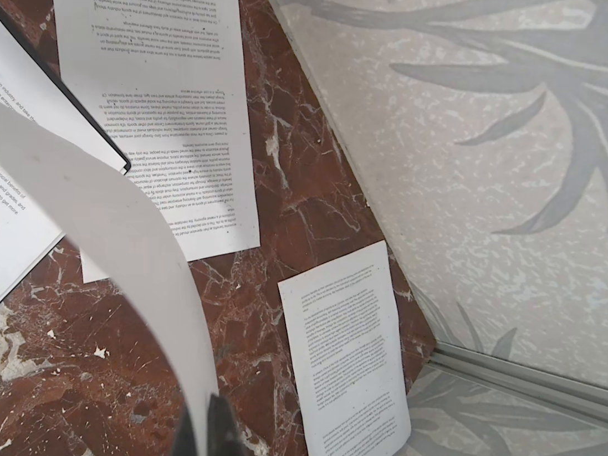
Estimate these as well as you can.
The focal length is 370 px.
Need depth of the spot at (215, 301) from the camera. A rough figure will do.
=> From the lens, the spot at (215, 301) is about 42 cm away.
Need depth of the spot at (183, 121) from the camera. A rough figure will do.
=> From the lens, the spot at (183, 121) is about 38 cm away.
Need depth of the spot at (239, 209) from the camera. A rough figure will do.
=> From the lens, the spot at (239, 209) is about 44 cm away.
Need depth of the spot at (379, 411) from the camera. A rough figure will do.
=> From the lens, the spot at (379, 411) is about 62 cm away.
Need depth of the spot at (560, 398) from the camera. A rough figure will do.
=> From the lens, the spot at (560, 398) is about 63 cm away.
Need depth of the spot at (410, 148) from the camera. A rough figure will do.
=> From the lens, the spot at (410, 148) is about 54 cm away.
